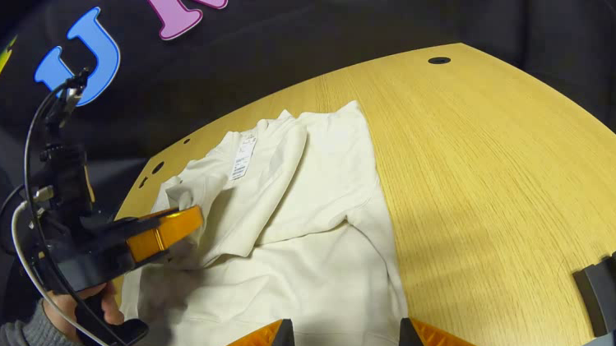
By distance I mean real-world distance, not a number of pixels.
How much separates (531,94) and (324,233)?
42.5 centimetres

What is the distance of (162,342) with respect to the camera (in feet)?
0.755

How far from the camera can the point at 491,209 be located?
20.6cm

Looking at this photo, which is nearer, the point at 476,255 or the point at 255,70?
the point at 476,255

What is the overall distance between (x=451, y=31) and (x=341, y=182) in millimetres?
636

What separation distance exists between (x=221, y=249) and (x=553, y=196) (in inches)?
14.82

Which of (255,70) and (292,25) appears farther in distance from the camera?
(255,70)

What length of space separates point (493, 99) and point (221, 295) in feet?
1.623

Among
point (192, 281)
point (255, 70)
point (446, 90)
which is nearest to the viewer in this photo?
point (192, 281)

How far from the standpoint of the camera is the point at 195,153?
2.074 ft

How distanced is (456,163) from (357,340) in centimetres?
23.6

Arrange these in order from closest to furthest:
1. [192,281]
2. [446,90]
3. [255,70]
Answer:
[192,281]
[446,90]
[255,70]

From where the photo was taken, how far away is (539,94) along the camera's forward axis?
297 millimetres

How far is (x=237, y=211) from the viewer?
349 millimetres

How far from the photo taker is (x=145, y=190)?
0.628m

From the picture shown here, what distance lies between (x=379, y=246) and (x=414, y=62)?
0.544m

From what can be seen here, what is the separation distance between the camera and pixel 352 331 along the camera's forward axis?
0.558ft

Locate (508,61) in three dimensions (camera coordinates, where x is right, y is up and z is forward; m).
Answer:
(0.594, 0.433, 0.574)

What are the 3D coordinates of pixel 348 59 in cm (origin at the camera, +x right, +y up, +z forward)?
(9.8, 35.2, 65.0)

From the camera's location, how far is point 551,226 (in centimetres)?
16.0

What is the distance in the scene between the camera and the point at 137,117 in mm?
682

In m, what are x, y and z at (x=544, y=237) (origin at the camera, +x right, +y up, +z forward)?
(0.208, -0.056, 0.157)

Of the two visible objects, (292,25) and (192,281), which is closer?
(192,281)
